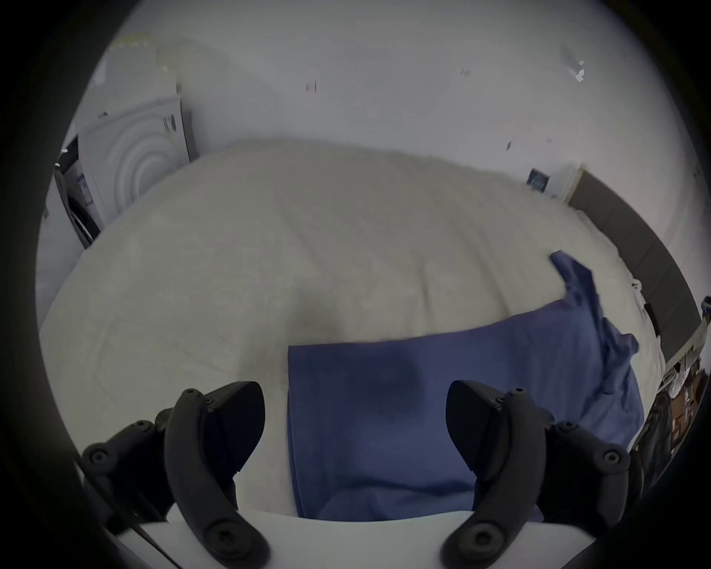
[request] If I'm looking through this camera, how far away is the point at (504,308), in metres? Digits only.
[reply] 0.225
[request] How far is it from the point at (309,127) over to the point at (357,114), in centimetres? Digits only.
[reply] 22.0
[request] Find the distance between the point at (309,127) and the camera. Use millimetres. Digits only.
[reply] 752
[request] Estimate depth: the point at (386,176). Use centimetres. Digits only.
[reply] 46.9
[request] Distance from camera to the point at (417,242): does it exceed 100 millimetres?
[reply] yes
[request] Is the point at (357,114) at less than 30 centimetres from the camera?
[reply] no
